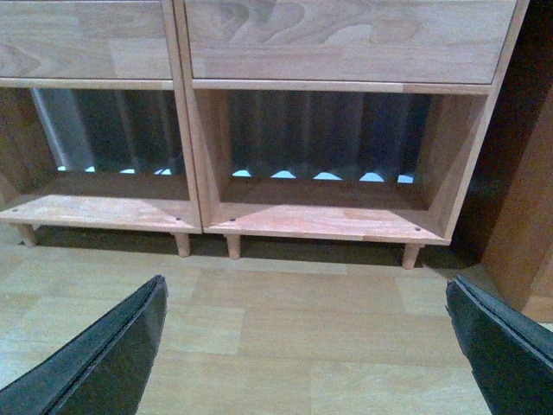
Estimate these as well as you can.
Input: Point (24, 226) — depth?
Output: ~0.935 m.
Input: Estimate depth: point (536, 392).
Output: ~0.071 m.
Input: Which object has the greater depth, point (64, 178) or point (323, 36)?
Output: Point (64, 178).
